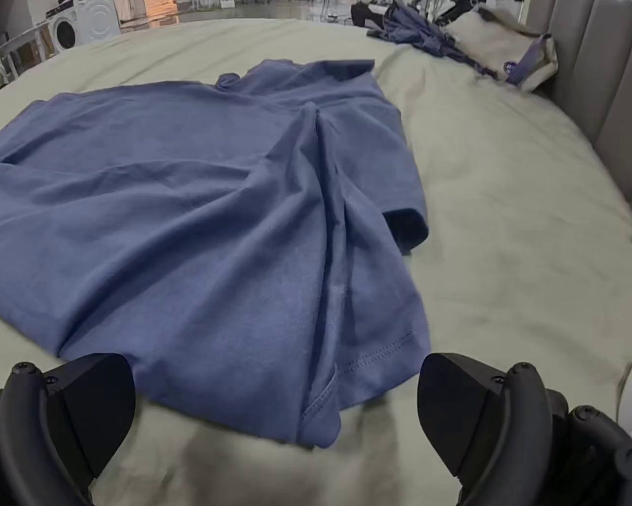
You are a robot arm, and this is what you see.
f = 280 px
Input: what is distance of the point at 240,84 to the camera
1. 156 mm
2. 273 mm
3. 479 mm
4. 840 mm
Output: 2.
Input: Distance of the point at 98,15 from the lens?
1. 876 mm
2. 1448 mm
Output: 2.
Input: If you measured straight from the point at 240,84 to the point at 493,114 with a ruler, what would you get?
1. 170 mm
2. 356 mm
Output: 2.
Input: need distance the point at 124,278 to the point at 98,15
1. 3376 mm
2. 1695 mm
Output: 1.
Input: Taking depth into account, what's the distance between the point at 468,92 and the point at 290,319?
1. 231 mm
2. 117 mm
3. 908 mm
4. 458 mm
Output: 4.
Input: Which sits closer to the camera, the point at 290,319 or the point at 468,92, in this frame?
1. the point at 290,319
2. the point at 468,92
Output: 1.
